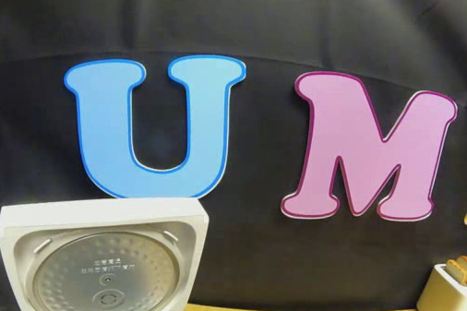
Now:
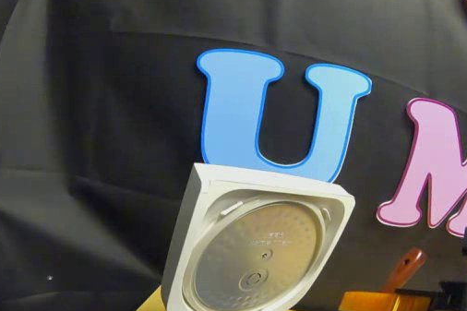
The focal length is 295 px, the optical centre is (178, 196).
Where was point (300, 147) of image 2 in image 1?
[176, 149]
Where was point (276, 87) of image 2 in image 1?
[140, 91]
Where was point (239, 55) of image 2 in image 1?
[100, 66]
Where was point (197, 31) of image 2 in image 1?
[64, 49]
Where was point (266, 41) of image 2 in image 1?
[126, 45]
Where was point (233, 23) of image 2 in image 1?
[95, 33]
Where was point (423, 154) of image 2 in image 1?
[325, 136]
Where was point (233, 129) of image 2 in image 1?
[108, 141]
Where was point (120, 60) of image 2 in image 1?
[5, 89]
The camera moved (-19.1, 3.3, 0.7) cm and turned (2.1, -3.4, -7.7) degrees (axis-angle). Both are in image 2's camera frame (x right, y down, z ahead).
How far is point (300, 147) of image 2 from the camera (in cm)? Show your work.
In image 1: (176, 149)
Lens distortion: too large to triangulate
Depth ~ 52.0 cm
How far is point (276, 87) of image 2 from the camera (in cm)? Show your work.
In image 1: (140, 91)
Lens distortion: too large to triangulate
Depth ~ 49.8 cm
